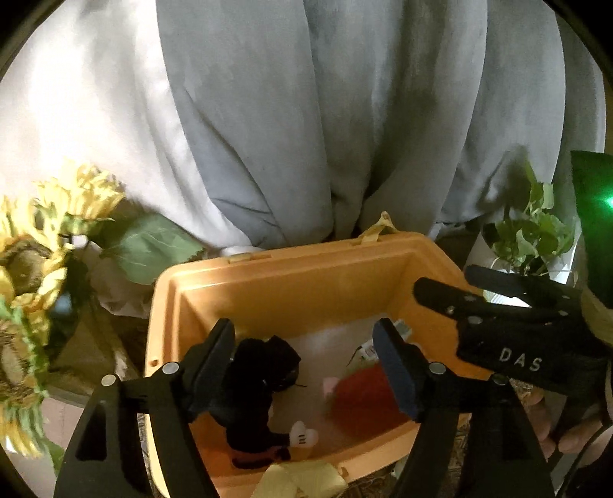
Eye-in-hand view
Prompt: Could you figure out which of the point at (406, 188) and the point at (469, 260) is farther away?
Response: The point at (469, 260).

Prompt: Where along the depth axis is the point at (399, 290), counting from the camera?
Response: 29.5 cm.

Prompt: What's the depth of the point at (500, 260) in this frame?
Response: 21.7 cm.

Prompt: Can you tell me which is farther away, the point at (445, 215) or the point at (290, 387)?
Response: The point at (445, 215).

Prompt: Tell me how far it is between the point at (406, 188) and the point at (469, 260).
Response: 16.7 cm.

Prompt: Guess how far the point at (167, 285) is from the lens.
Response: 17.9 cm.

Prompt: How far is the point at (500, 260) from the point at (167, 285)?
Response: 36.5 cm.

Prompt: need distance the point at (445, 215) to the point at (399, 290)
Response: 20.6 cm.

